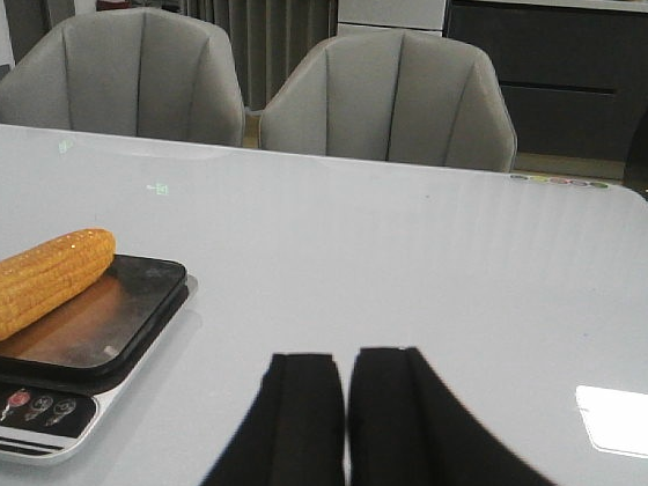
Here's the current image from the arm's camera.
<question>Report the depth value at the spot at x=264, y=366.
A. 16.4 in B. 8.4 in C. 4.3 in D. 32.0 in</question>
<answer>A.</answer>
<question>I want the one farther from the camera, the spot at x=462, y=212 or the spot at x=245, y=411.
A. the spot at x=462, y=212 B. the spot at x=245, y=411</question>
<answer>A.</answer>
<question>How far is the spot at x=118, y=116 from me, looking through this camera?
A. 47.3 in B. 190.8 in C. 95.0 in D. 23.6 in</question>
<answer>A.</answer>
